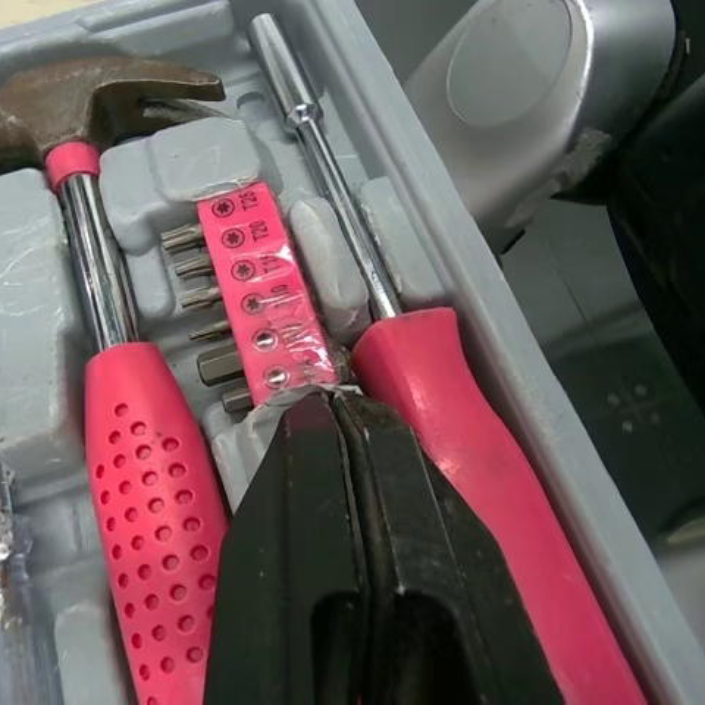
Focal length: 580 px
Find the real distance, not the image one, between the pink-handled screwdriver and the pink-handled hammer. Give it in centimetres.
6.9
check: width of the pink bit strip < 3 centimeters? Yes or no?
Yes
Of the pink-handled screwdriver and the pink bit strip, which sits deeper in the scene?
pink bit strip
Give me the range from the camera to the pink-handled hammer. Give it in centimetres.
11.2
